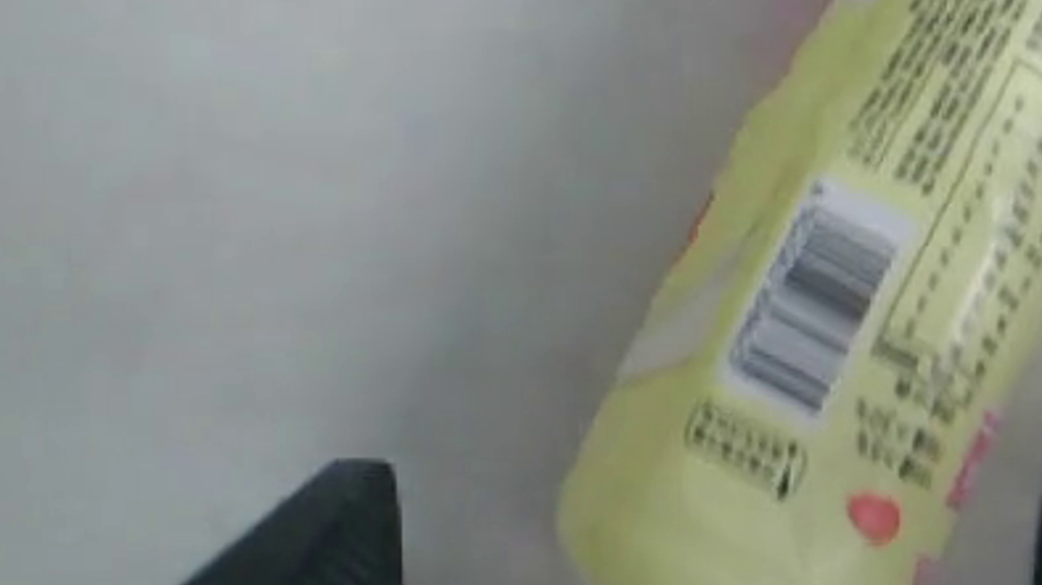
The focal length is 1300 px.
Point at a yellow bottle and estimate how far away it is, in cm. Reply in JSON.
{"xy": [792, 430], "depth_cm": 21.1}
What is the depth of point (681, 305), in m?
0.226
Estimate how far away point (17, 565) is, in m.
0.276
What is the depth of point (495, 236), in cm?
28.1
